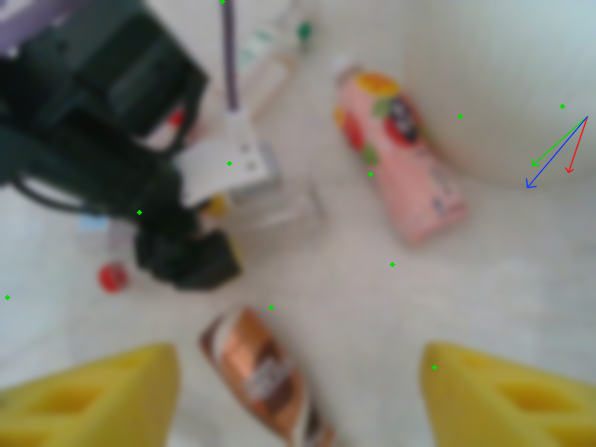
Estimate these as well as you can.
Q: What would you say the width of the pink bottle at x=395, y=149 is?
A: 56 mm
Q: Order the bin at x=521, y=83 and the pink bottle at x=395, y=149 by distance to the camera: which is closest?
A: the bin
